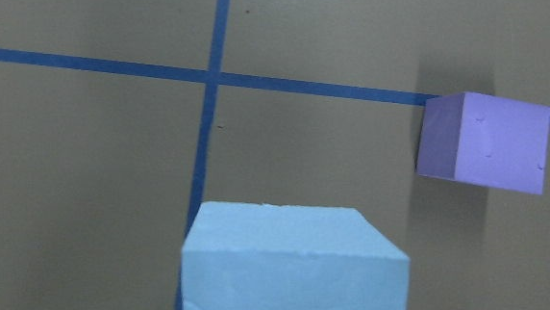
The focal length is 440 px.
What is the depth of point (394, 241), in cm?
35.1
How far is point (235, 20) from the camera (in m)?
0.366
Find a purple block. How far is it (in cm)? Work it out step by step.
Location: (485, 141)
Endpoints: (478, 184), (492, 96)
Span in the image = sqrt((492 - 478)^2 + (184 - 96)^2) = 89 px
Real span: about 6.1 cm
Depth = focal length * real span / span in the image = 440 * 6.1 / 89 = 30.2 cm
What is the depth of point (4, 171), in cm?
34.4
